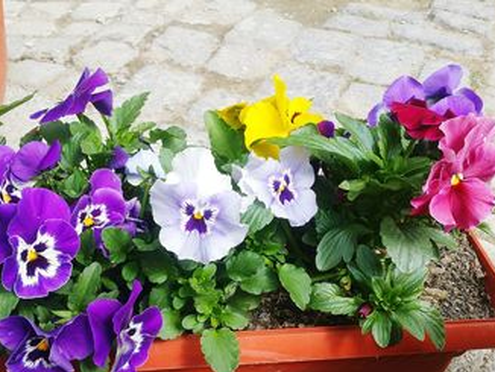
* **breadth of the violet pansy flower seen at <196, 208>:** 65 millimeters
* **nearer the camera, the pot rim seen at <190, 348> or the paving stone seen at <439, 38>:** the pot rim
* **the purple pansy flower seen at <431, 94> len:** 65 millimeters
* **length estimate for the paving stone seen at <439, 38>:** 110 millimeters
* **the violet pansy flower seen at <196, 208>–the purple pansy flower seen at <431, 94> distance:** 174 millimeters
